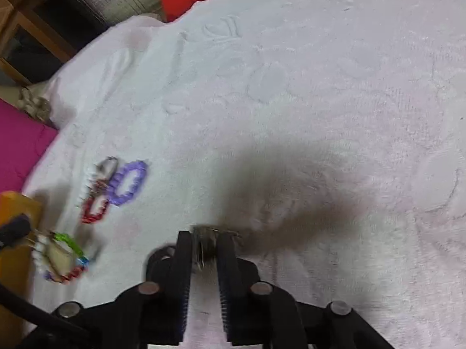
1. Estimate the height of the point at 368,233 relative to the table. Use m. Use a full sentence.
Relative to the table, the height of the point at 368,233 is 0.000 m.
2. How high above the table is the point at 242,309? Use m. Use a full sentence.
Relative to the table, the height of the point at 242,309 is 0.079 m.
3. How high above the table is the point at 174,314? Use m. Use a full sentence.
Measured up from the table, the point at 174,314 is at 0.091 m.
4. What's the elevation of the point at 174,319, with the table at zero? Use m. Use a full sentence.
Relative to the table, the height of the point at 174,319 is 0.092 m.
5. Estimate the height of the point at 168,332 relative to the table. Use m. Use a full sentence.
Relative to the table, the height of the point at 168,332 is 0.094 m.
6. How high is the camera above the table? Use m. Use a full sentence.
The lens's height over the table is 0.158 m.
